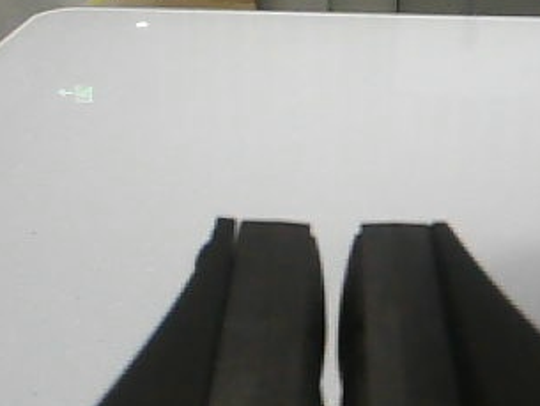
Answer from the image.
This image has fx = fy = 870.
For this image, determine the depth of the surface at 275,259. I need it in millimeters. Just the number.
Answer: 104
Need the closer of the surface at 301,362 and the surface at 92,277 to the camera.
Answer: surface at 301,362
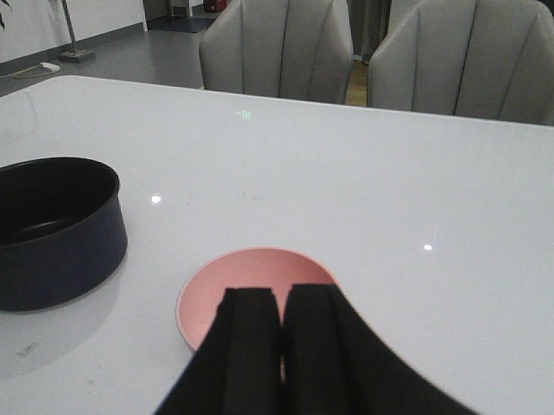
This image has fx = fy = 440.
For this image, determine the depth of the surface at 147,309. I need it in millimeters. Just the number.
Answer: 428
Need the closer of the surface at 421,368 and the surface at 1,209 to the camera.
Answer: surface at 421,368
